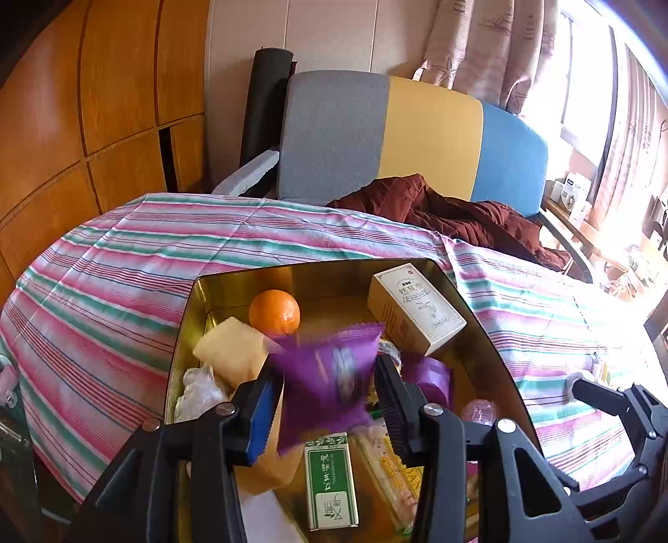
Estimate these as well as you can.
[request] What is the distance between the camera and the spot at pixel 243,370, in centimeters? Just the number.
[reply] 19
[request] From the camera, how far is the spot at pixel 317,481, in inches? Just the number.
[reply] 5
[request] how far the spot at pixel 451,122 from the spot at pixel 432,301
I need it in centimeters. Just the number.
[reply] 86
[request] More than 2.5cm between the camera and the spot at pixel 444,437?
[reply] Yes.
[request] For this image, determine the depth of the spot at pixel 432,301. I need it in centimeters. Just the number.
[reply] 24
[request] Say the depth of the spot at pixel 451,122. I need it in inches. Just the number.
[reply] 28
